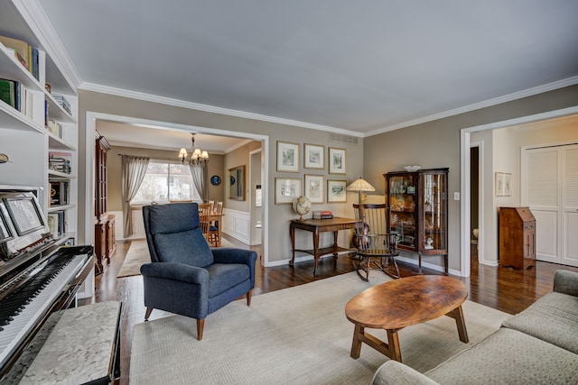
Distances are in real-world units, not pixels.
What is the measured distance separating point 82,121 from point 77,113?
0.09 metres

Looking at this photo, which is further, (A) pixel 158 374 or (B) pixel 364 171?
(B) pixel 364 171

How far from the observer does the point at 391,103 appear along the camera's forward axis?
142 inches

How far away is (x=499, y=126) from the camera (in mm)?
3465

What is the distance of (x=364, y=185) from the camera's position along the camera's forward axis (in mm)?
4641

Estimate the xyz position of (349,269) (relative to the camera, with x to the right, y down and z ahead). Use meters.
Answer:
(0.95, 1.20, 4.12)

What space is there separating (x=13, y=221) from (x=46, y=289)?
18.5 inches

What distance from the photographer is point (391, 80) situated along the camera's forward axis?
2.90m

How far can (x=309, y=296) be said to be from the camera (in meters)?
3.03

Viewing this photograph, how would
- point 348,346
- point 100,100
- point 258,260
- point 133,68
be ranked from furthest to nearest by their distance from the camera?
1. point 258,260
2. point 100,100
3. point 133,68
4. point 348,346

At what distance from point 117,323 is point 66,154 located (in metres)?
2.33

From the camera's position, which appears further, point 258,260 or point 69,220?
point 258,260

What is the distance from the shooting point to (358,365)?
1.82 meters

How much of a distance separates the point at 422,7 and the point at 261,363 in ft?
8.75

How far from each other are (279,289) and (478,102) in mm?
3602

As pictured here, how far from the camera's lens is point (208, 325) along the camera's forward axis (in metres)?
2.34

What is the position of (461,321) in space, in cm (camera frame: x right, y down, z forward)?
(135, 101, 205)

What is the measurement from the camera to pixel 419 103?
3602mm

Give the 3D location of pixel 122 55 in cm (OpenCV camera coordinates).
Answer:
(-150, -123, 237)

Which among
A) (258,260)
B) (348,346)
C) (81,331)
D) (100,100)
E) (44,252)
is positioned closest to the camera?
(81,331)

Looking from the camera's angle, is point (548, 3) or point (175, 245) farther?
point (175, 245)

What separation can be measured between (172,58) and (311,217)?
3.26 metres

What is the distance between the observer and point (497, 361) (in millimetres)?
1208
